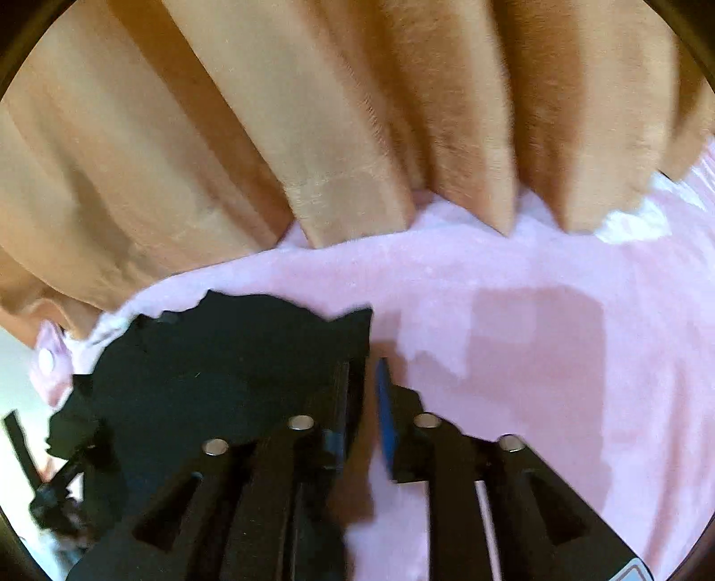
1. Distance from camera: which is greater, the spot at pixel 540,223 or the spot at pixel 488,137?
The spot at pixel 540,223.
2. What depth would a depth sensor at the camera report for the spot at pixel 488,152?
~13.3 cm.
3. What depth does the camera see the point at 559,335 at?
~12.3 cm.
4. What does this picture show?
A black gripper is near a dark piece of cloth on a pink surface, with tan pleated fabric hanging behind it.
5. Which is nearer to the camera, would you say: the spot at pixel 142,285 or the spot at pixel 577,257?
The spot at pixel 577,257.
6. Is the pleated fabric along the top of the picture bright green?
No, the pleated fabric is tan or golden brown.
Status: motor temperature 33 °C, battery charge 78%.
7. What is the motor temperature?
The motor temperature is 33 °C.
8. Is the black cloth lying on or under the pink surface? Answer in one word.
On
